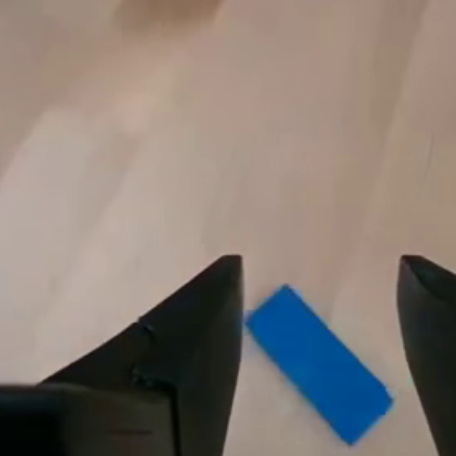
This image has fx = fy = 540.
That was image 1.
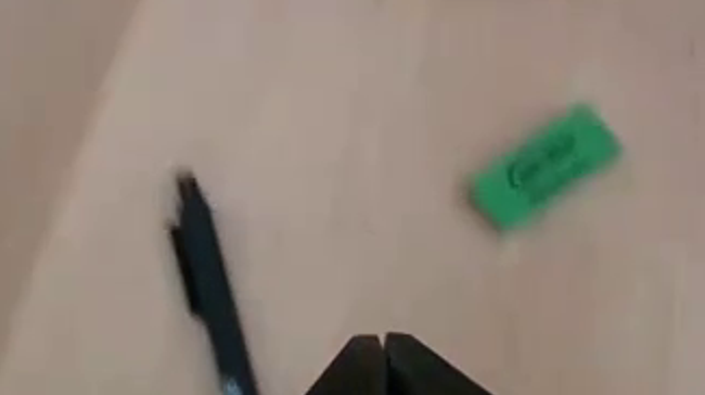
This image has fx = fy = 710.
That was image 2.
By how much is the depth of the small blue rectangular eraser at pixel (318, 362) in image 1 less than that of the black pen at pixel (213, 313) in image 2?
36 mm.
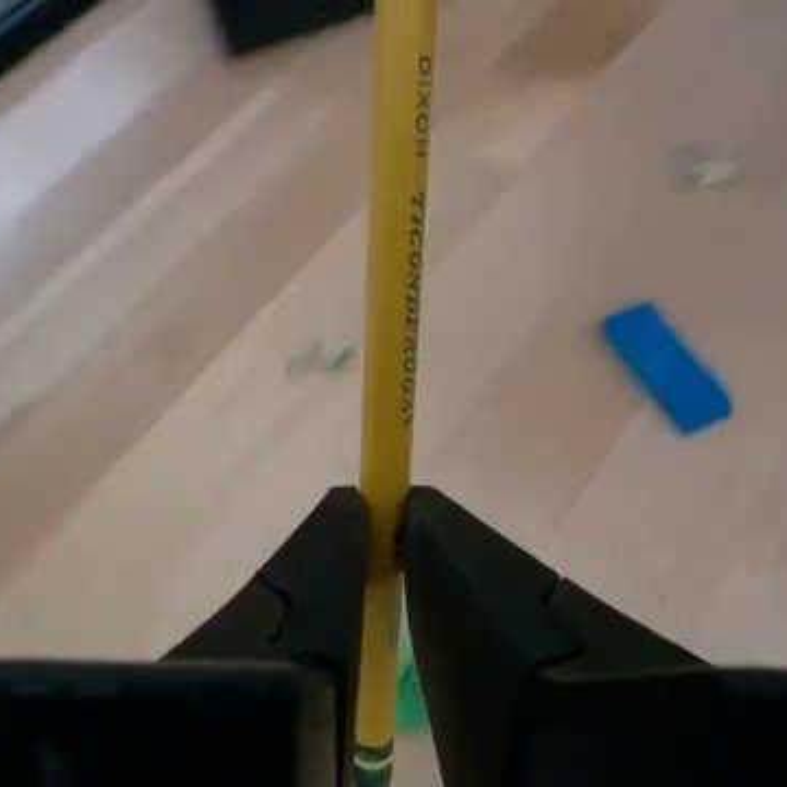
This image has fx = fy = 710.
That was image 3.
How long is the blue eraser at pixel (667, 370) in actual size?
53 mm.
